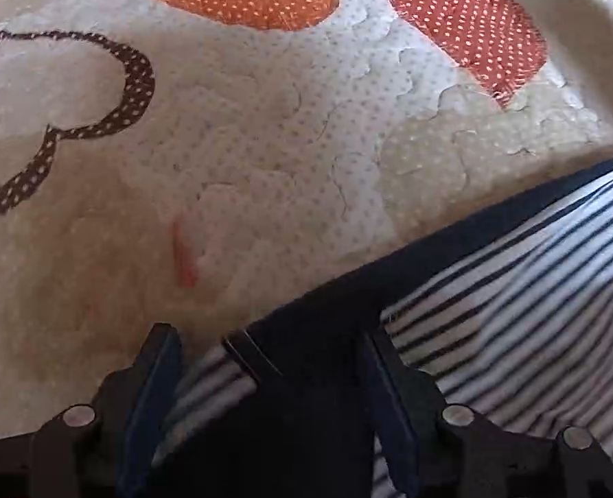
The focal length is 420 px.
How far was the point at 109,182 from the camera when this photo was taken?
0.439ft

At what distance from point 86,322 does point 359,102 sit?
123mm

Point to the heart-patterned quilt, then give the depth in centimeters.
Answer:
[244,119], 14.7 centimeters

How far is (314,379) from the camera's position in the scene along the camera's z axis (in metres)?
0.11

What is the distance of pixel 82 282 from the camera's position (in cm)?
12.1

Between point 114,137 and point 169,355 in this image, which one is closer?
point 169,355

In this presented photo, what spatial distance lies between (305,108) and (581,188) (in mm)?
111

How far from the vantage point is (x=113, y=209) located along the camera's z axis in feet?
0.43

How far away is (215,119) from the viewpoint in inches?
5.76

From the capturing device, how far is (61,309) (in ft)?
0.38

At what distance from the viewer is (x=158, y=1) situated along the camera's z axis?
171 mm

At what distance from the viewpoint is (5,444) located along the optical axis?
2.59 inches

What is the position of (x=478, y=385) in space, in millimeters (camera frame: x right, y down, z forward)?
(53, 42, 117)

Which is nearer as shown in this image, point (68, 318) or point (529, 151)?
point (68, 318)

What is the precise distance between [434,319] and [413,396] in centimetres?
3.8

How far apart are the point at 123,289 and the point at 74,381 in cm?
3.3

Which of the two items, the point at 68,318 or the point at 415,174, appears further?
the point at 415,174

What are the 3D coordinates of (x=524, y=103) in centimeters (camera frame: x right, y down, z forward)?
(9.7, -6.1, 16.0)
